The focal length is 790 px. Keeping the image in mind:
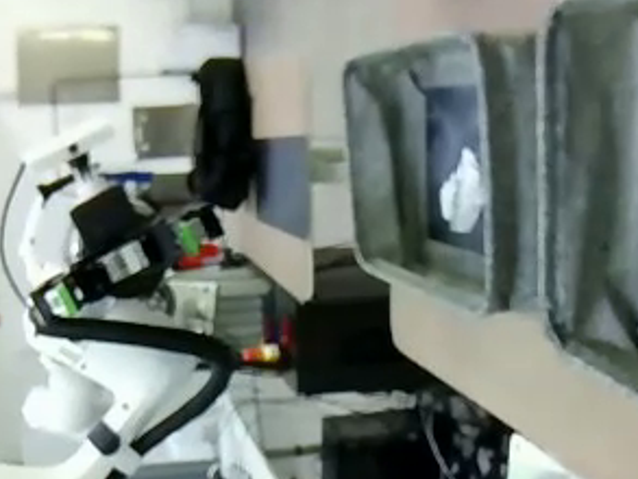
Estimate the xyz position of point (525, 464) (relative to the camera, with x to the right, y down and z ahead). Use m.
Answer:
(0.254, 0.268, 0.921)

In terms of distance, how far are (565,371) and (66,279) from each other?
40.1 centimetres

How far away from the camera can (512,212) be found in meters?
0.584

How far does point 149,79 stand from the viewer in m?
5.987

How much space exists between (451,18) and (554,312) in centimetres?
38.5

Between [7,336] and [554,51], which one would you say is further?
[7,336]

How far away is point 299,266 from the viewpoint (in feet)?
6.382

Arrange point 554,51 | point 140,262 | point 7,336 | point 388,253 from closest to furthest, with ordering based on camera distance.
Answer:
point 554,51, point 140,262, point 388,253, point 7,336

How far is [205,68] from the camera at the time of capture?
236.2 cm

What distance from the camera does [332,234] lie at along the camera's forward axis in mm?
2031

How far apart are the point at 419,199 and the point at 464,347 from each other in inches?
6.48

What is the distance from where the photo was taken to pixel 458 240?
775 millimetres

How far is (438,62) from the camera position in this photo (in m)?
0.763

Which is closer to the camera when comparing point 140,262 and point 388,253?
point 140,262

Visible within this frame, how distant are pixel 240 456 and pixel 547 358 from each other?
202.0cm

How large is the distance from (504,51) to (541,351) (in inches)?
9.81

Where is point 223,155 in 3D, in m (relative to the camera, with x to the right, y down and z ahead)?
(-0.276, -0.247, 2.309)

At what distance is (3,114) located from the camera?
222.25 inches

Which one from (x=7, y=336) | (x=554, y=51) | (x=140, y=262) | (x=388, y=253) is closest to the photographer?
(x=554, y=51)

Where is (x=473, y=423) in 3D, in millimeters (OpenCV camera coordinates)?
(544, 632, 2704)

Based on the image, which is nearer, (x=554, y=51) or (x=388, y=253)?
(x=554, y=51)

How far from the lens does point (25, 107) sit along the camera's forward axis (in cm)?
569.9

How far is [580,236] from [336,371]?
4.835 feet
